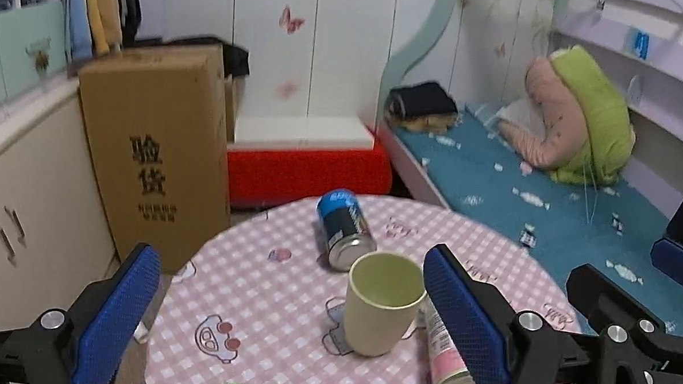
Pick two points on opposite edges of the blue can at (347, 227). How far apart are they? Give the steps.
Real size ≈ 6.1 cm
Edge pixels: (324, 238), (365, 220)
Size in the image = √((365 - 324)² + (238 - 220)²) = 45 px
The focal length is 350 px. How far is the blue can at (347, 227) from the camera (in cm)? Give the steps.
Depth = focal length × real size / size in the image = 350 × 6.1 / 45 = 47.4 cm
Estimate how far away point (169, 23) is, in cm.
154.8
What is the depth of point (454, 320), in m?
0.085
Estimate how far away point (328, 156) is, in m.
1.524
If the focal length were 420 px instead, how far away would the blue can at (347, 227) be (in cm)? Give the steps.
Depth = focal length × real size / size in the image = 420 × 6.1 / 45 = 56.9 cm
